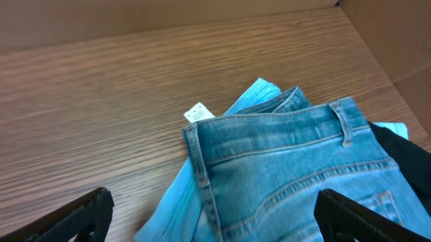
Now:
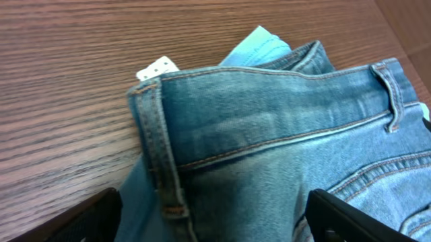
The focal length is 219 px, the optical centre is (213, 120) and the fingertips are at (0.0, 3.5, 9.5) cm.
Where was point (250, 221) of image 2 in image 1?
[237, 188]
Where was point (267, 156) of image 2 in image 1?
[246, 159]
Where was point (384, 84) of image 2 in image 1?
[336, 116]
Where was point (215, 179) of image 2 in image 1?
[221, 168]
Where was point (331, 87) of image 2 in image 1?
[297, 120]
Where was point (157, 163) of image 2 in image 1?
[195, 161]
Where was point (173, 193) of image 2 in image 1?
[203, 174]
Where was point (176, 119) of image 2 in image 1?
[203, 141]
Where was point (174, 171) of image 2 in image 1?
[203, 164]
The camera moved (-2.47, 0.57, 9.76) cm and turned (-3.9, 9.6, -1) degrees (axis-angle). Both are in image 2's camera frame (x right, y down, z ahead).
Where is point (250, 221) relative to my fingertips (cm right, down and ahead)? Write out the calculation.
In image 1: (237, 188)
Lens distortion: small
With the camera's turn undone = (237, 188) rotated by (3.9, -9.6, 1) degrees = (199, 172)
Parallax in x = 199 − 250 = -51 px
Pixels from centre = 199 − 213 = -14 px
Depth = (focal length × move right − pixels from centre × move ahead) / parallax = (219 × (-2.47) − (-14) × 9.76) / (-51) = (-540.93 − (-136.64)) / (-51) = -404.29 / (-51) = 7.9 cm
Right of the camera = (x − centre x) × depth / focal length = (250 − 213) × 7.9 / 219 = 1.3 cm
Down from the camera = (y − centre y) × depth / focal length = (221 − 120) × 7.9 / 219 = 3.6 cm
From the fingertips = (right, down, depth) − fingertips = (1.3, 3.6, 7.9) − (0.0, 3.5, 9.5) = (1.3, 0.1, -1.6) cm
Between the fingers? yes
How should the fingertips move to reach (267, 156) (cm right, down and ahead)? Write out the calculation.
In image 1: (246, 159)
Lens distortion: small
With the camera's turn undone = (246, 159) rotated by (3.9, -9.6, 1) degrees = (208, 144)
Parallax in x = 208 − 267 = -59 px
Pixels from centre = 208 − 213 = -5 px
Depth = (focal length × move right − pixels from centre × move ahead) / parallax = (219 × (-2.47) − (-5) × 9.76) / (-59) = (-540.93 − (-48.8)) / (-59) = -492.13 / (-59) = 8.3 cm
Right of the camera = (x − centre x) × depth / focal length = (267 − 213) × 8.3 / 219 = 2.0 cm
Down from the camera = (y − centre y) × depth / focal length = (156 − 120) × 8.3 / 219 = 1.4 cm
From the fingertips = (right, down, depth) − fingertips = (2.0, 1.4, 8.3) − (0.0, 3.5, 9.5) = (2.0, -2.1, -1.2) cm
Between the fingers? no
